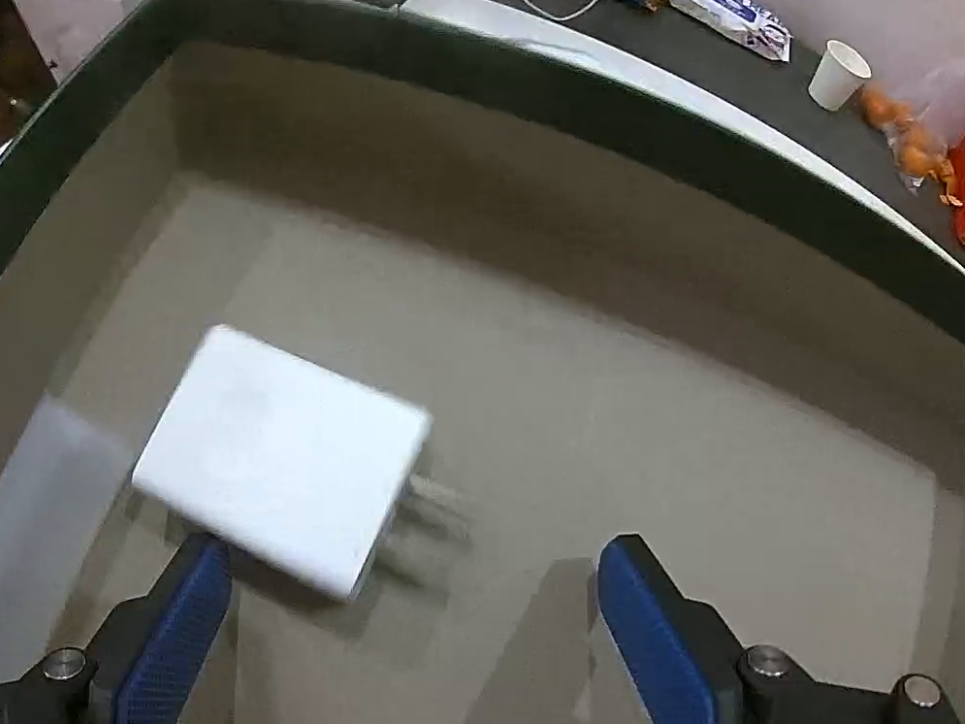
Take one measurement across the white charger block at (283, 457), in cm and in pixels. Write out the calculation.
Real size: about 3.7 cm
Edge pixels: (238, 548), (327, 370)
Apparent size = sqrt((327 - 238)^2 + (548 - 370)^2) = 199 px
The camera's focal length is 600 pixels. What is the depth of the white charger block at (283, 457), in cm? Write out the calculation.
Distance from the camera = focal length * real size / apparent size = 600 * 3.7 / 199 = 11.2 cm
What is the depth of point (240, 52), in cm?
12.7
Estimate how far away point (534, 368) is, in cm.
14.2
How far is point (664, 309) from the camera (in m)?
0.145
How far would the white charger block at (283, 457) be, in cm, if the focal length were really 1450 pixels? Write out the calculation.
Distance from the camera = focal length * real size / apparent size = 1450 * 3.7 / 199 = 27.0 cm
